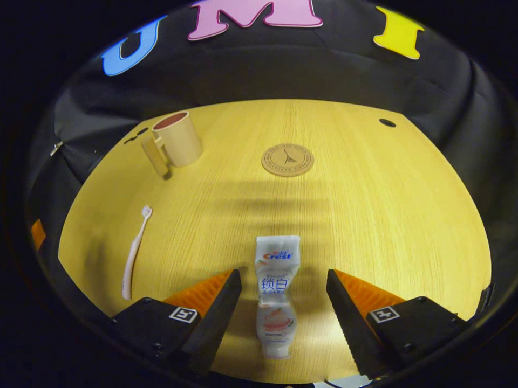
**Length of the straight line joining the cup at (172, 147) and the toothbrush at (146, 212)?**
My estimate is 5.5 inches.

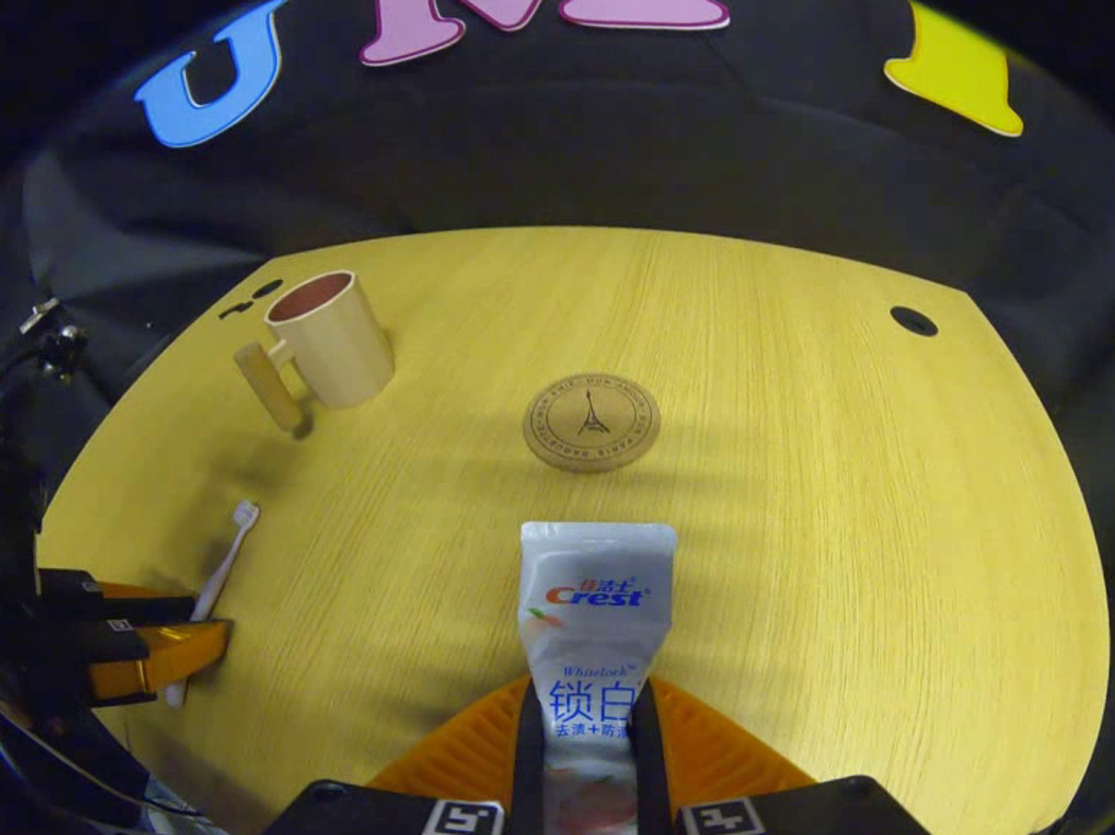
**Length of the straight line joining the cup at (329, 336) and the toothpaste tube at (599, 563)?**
My estimate is 11.2 inches.

